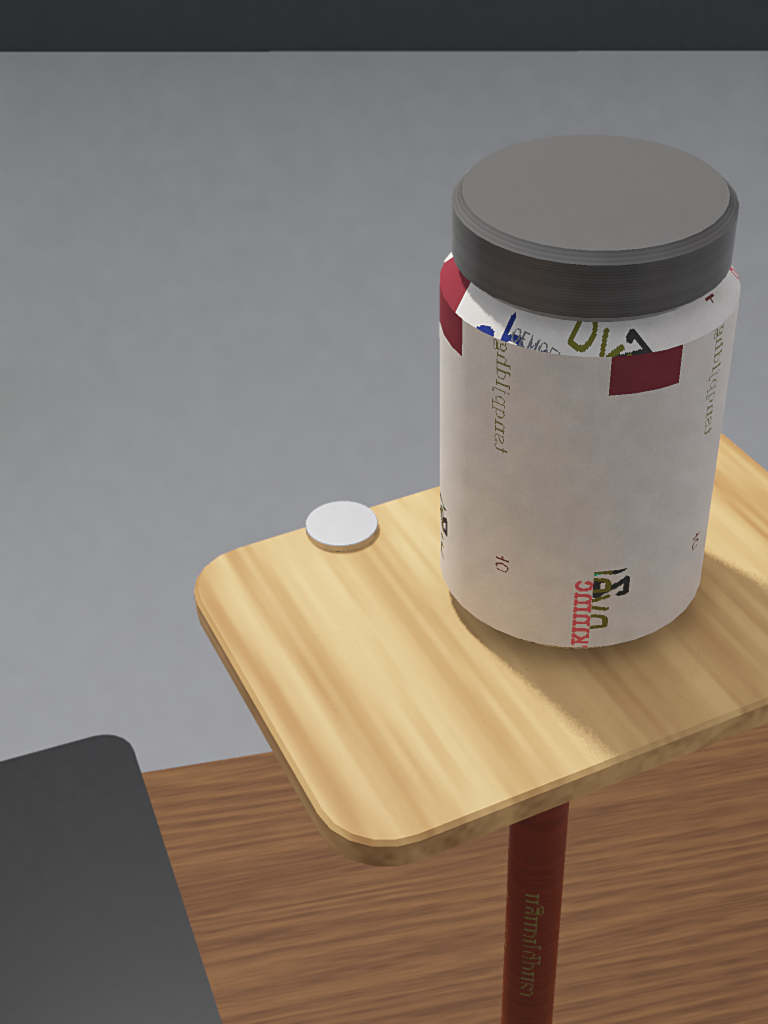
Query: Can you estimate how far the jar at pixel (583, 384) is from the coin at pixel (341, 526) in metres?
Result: 0.101
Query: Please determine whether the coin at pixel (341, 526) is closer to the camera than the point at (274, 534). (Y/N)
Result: Y.
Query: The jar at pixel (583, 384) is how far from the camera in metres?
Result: 0.282
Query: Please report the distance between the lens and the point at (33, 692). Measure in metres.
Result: 1.826
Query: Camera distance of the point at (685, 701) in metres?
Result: 0.318
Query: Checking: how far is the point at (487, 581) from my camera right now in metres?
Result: 0.322
